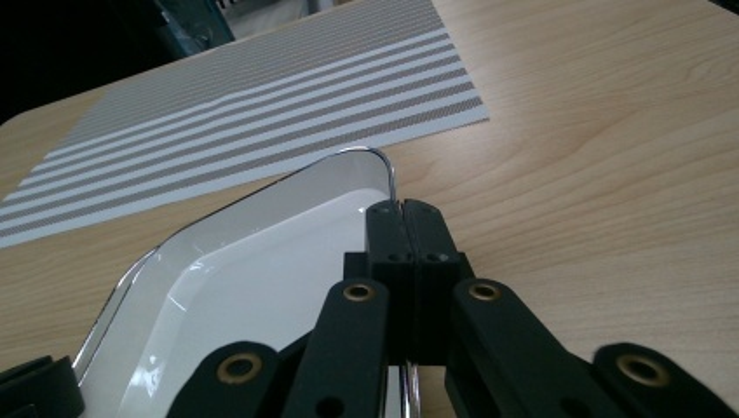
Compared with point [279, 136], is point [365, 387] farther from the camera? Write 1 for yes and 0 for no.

0

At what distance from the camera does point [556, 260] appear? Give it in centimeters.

15.9 centimeters

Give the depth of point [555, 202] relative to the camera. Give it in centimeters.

18.0 centimeters

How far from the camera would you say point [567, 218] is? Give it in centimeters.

17.2 centimeters

